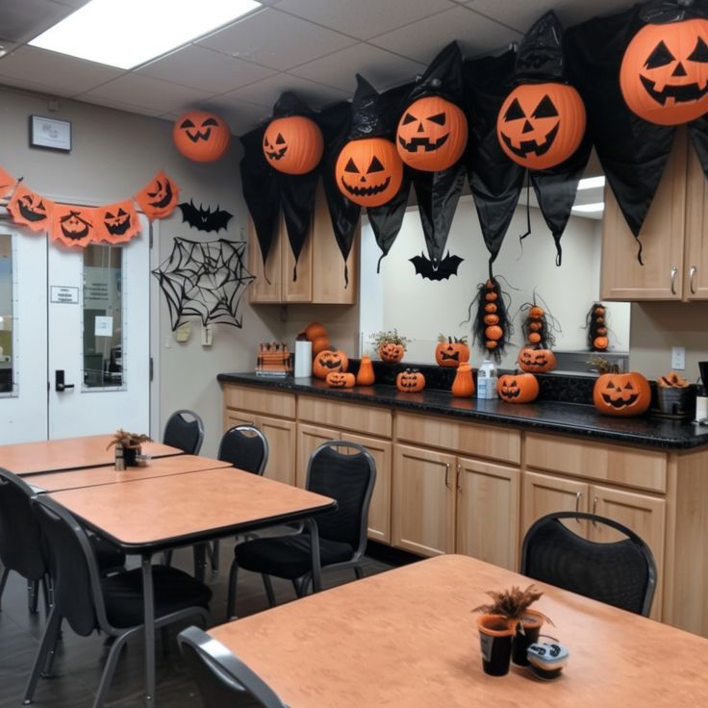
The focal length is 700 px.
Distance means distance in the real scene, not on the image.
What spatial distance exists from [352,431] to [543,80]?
2.18 metres

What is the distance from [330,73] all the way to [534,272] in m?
3.90

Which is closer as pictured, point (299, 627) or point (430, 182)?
point (299, 627)

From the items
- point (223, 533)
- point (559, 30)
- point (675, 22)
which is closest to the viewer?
point (223, 533)

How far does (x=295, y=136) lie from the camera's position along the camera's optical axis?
4406 millimetres

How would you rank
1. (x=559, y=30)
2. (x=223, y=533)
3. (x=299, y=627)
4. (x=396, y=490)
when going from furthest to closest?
(x=396, y=490), (x=559, y=30), (x=223, y=533), (x=299, y=627)

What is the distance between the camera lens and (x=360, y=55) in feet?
12.6

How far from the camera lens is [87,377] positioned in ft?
15.9

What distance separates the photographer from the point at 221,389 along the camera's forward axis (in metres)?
5.48

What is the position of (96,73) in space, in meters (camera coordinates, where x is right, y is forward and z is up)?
(-1.54, 4.22, 1.68)

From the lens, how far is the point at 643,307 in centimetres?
358

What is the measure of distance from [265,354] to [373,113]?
2042mm

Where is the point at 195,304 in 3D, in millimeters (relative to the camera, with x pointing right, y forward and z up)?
(-1194, 5316, 374)

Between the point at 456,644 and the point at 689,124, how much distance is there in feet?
8.44

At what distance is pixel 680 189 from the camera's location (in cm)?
315

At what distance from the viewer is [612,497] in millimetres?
2996

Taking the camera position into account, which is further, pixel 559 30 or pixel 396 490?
pixel 396 490

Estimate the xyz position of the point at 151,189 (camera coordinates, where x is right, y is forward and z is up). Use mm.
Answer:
(-1450, 5043, 1181)

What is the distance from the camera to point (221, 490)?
277 cm

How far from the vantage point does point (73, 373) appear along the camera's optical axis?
4770 millimetres

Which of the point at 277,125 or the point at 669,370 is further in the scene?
the point at 277,125

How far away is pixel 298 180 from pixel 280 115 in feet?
1.92

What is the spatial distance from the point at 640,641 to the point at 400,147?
285cm
